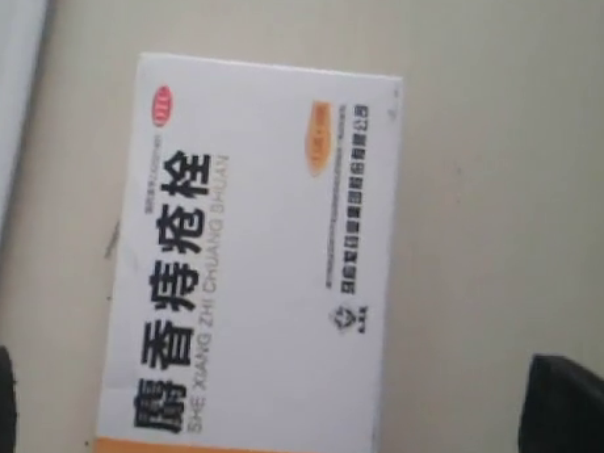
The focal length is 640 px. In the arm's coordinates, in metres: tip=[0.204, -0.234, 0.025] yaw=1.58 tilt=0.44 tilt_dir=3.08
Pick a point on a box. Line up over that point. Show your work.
Box: at (261, 281)
Where the gripper would land: (279, 397)
Error right in the image ≈ -0.003 m
Error up in the image ≈ 0.021 m
Image right, in the arm's axes = (cos(yaw), sin(yaw)) = (cos(1.58), sin(1.58)) = (-0.009, 1.000)
Image up, in the arm's axes = (-sin(yaw), cos(yaw)) = (-1.000, -0.009)
Move = error right * image right + error up * image up = -0.003 * (-0.009, 1.000) + 0.021 * (-1.000, -0.009) = (-0.021, -0.003) m
Goal = tip + move = (0.204, -0.234) + (-0.021, -0.003) = (0.183, -0.237) m
Length of the move = sqrt((-0.021)^2 + (-0.003)^2) = 0.021 m
Lined up before the move (within 0.02 m)? 0.021 >= 0.02, so no
